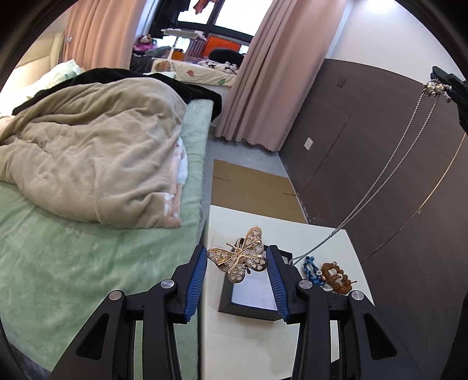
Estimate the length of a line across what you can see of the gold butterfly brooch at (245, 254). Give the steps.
True size ~ 3.5 cm
Edge pixels: (218, 268), (263, 246)
Apparent size = sqrt((263 - 218)**2 + (268 - 246)**2) = 50 px
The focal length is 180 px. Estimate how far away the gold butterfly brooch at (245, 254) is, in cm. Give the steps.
Depth = focal length * true size / apparent size = 180 * 3.5 / 50 = 12.6 cm
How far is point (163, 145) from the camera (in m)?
0.441
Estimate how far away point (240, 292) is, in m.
0.251
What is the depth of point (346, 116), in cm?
94.5
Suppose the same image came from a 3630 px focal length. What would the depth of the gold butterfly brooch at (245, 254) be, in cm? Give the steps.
Depth = focal length * true size / apparent size = 3630 * 3.5 / 50 = 254.1 cm
